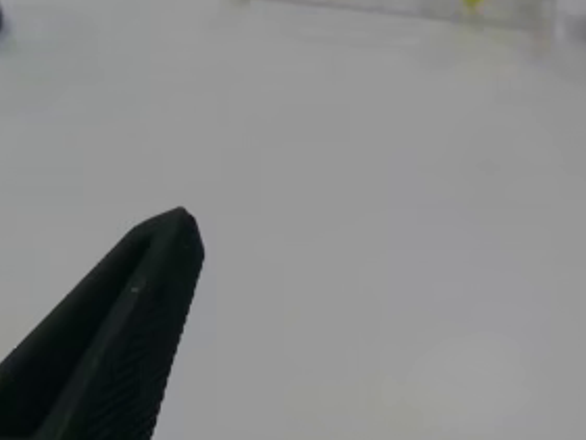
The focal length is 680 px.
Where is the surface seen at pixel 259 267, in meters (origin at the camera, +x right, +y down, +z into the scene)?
(-0.014, 0.022, 0.315)

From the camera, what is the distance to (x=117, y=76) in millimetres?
447

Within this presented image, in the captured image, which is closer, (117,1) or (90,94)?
(90,94)

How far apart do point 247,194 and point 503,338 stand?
150 millimetres

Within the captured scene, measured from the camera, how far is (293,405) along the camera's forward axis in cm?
25.6

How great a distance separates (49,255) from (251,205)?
0.094 meters

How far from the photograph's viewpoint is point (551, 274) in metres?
0.304

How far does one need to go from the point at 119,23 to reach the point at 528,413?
390mm

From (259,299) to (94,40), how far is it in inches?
10.41

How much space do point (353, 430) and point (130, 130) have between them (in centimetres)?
22.9

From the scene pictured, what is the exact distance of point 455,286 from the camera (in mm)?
300

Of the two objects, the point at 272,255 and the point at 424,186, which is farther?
the point at 424,186

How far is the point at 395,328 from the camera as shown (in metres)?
0.283

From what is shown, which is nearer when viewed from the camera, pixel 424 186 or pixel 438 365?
pixel 438 365

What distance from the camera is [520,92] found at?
16.97 inches

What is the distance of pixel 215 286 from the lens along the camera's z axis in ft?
1.003

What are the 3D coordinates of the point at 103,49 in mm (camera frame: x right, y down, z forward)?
(-120, -110, 476)

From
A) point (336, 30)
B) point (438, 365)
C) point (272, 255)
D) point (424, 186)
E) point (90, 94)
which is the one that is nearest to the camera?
point (438, 365)

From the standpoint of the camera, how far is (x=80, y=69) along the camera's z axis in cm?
45.4

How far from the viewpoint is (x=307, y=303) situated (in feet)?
0.972

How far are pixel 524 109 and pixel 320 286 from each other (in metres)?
0.201

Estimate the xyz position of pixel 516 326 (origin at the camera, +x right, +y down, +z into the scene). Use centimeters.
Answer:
(9.7, 4.6, 28.1)

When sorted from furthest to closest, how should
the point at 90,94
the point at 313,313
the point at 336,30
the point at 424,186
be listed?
the point at 336,30 → the point at 90,94 → the point at 424,186 → the point at 313,313
